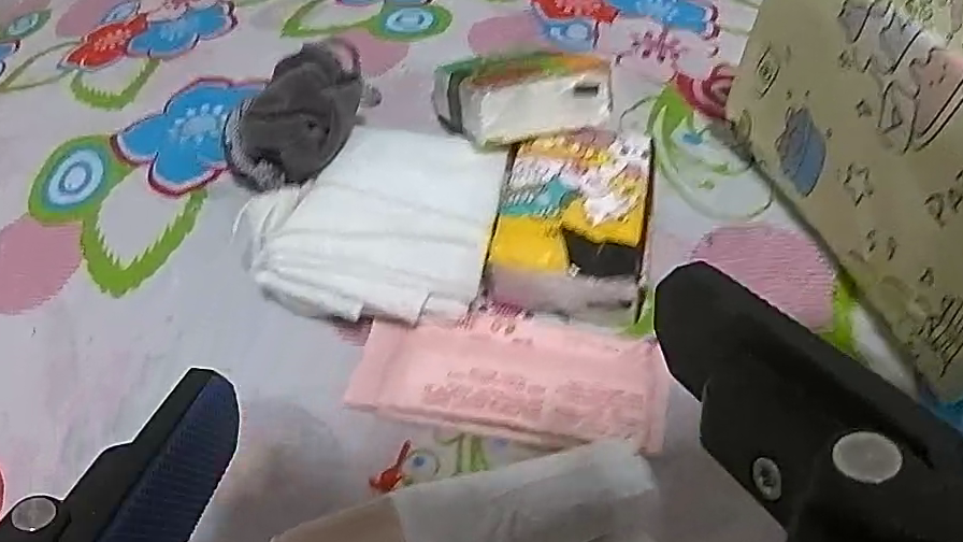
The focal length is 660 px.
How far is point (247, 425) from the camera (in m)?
0.178
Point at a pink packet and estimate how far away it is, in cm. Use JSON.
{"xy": [506, 386], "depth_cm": 18.1}
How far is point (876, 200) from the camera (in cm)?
19.4
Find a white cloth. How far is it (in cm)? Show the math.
Location: (383, 236)
Edge pixels: (242, 213), (489, 235)
Apparent size = √((489 - 242)² + (235 - 213)²) = 248 px
Actual size ≈ 8.2 cm
Depth = focal length · actual size / apparent size = 660 · 8.2 / 248 = 21.8 cm
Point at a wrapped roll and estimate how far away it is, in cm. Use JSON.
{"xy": [463, 537], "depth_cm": 14.2}
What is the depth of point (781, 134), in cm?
24.2
